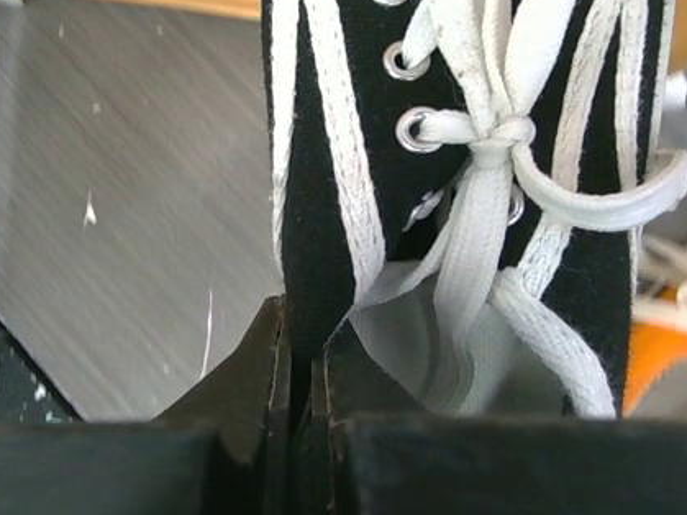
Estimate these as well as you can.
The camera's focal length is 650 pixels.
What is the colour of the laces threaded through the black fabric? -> The laces are white.
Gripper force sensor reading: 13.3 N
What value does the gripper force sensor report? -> The gripper force sensor reports 13.3 N.
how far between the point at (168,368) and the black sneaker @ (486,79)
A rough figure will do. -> approx. 35 cm
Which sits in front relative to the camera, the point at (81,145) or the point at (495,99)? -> the point at (495,99)
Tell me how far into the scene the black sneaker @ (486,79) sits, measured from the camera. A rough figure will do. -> approx. 11 cm
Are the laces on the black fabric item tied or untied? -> Tied in a knot
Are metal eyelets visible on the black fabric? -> Yes, they are.
